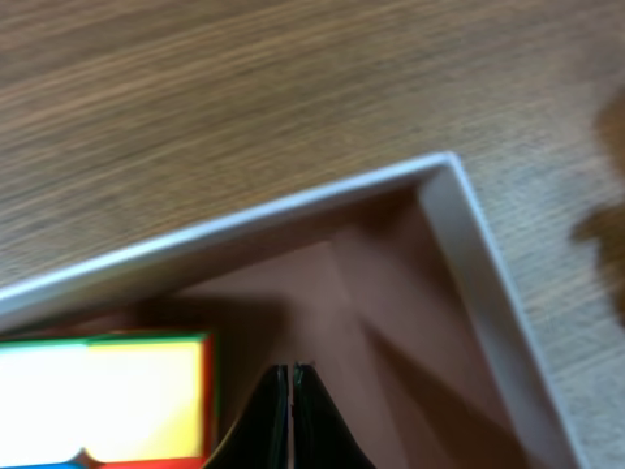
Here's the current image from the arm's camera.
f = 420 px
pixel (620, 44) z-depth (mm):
189
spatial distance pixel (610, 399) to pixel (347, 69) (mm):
161
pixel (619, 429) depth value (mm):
162
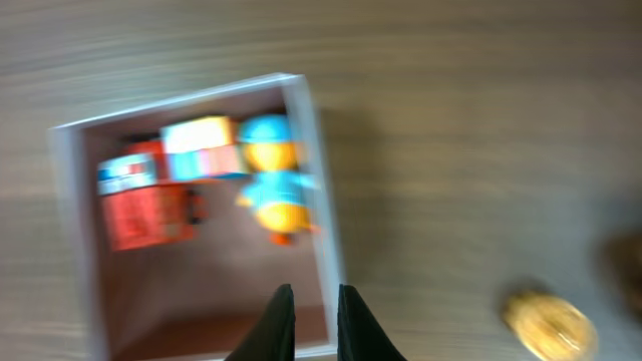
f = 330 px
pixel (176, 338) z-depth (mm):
282
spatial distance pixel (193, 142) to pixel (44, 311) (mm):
266
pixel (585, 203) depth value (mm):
282
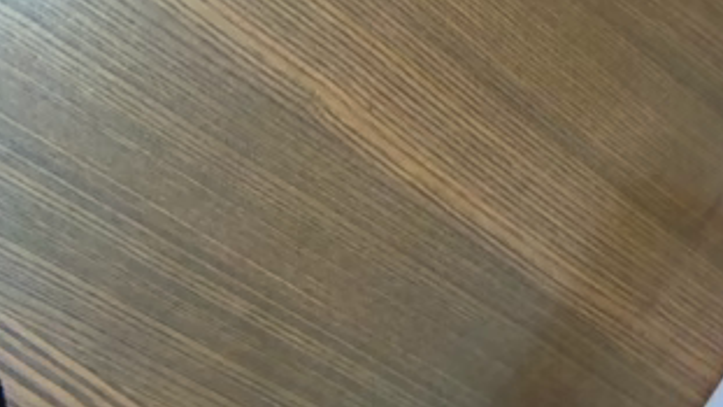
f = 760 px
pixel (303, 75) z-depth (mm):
274
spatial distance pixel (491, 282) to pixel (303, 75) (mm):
108
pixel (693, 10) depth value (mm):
300
